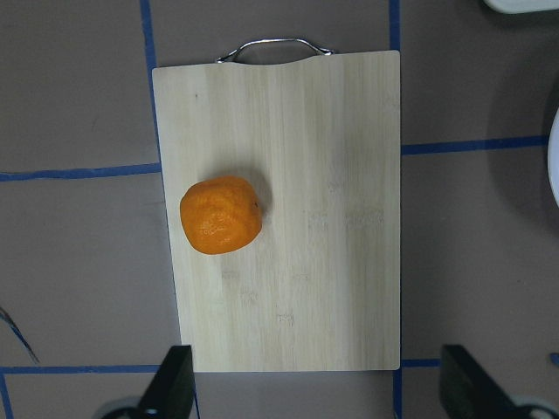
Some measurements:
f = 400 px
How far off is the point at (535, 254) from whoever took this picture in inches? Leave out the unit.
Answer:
16.5
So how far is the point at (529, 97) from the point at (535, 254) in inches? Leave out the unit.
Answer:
6.3
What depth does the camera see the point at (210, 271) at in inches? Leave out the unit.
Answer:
17.4
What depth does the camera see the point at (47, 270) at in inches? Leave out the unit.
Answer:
18.4
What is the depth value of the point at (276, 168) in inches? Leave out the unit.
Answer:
16.3
